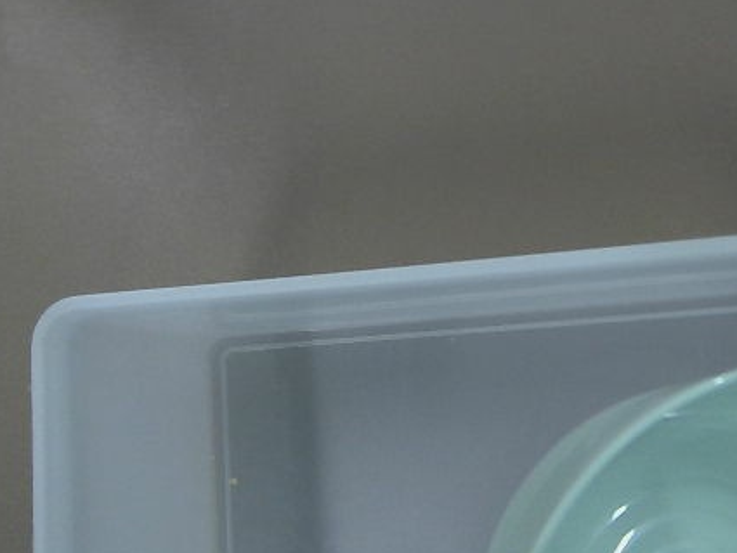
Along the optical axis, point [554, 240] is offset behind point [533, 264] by 9.8 cm.
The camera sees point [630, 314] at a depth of 30.7 cm.
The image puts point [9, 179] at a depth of 37.8 cm.
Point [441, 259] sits 32.8 cm from the camera.
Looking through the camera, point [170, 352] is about 31.9 cm away.
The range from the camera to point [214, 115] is 35.7 cm.
